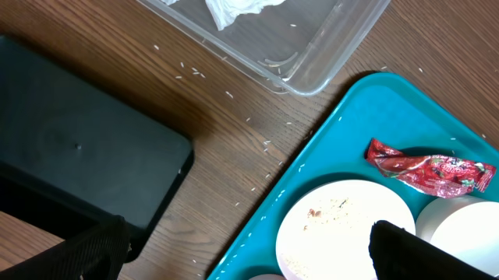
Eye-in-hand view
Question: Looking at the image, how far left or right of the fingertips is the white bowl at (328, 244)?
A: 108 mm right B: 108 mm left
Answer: A: 108 mm right

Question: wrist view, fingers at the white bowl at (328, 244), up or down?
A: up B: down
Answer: B: down

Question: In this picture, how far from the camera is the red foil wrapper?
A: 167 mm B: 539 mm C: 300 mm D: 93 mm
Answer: C: 300 mm

